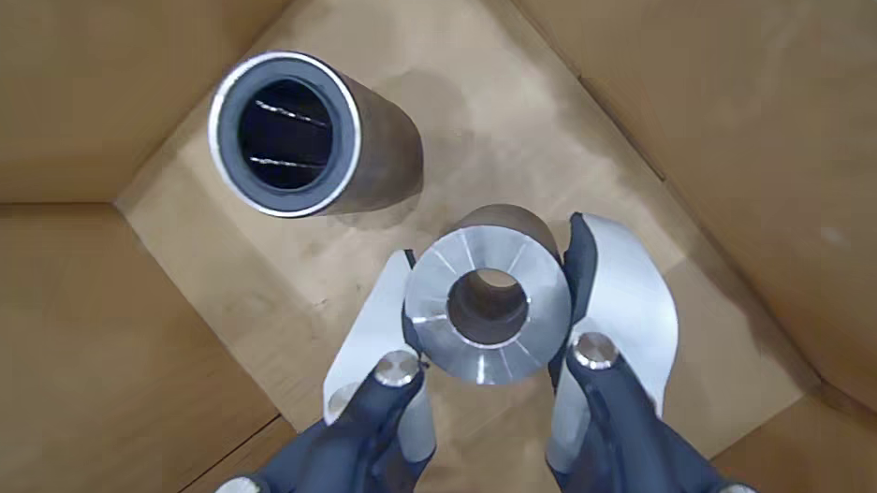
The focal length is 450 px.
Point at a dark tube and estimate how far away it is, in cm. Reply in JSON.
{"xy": [382, 166], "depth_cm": 15.6}
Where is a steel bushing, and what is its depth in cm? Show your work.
Position in the image: (432, 311)
Edges: (403, 304), (571, 304)
Span in pixels = 571 - 403 = 168 px
Physical span ~ 3.6 cm
Depth = focal length * physical span / span in pixels = 450 * 3.6 / 168 = 9.6 cm
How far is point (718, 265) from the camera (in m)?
0.190
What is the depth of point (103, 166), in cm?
20.2
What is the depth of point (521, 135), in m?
0.195
